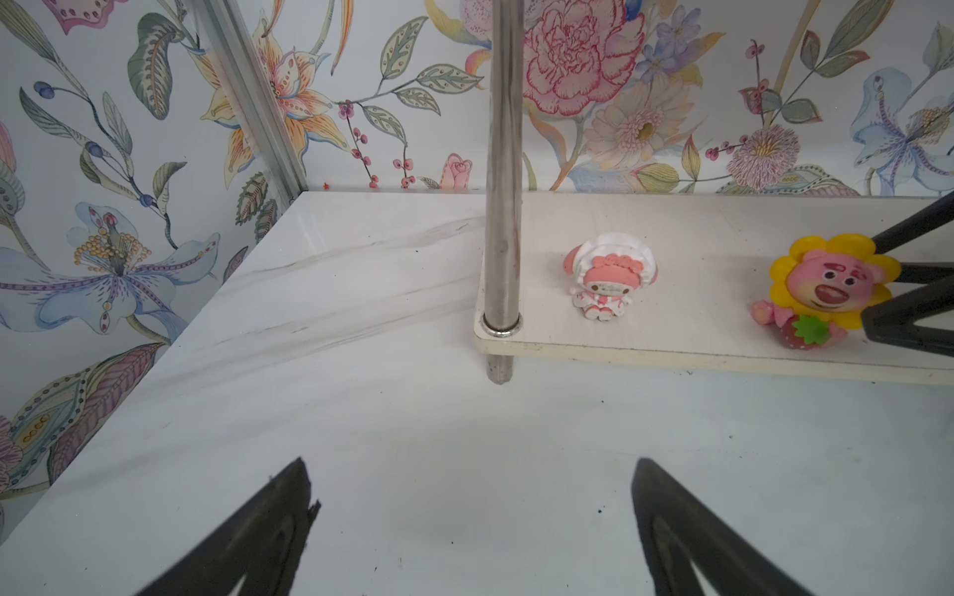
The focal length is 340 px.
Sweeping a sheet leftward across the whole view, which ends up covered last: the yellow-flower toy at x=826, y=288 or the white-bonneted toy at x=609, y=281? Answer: the white-bonneted toy
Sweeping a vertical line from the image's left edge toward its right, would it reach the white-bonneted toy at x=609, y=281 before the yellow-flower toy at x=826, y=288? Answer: yes
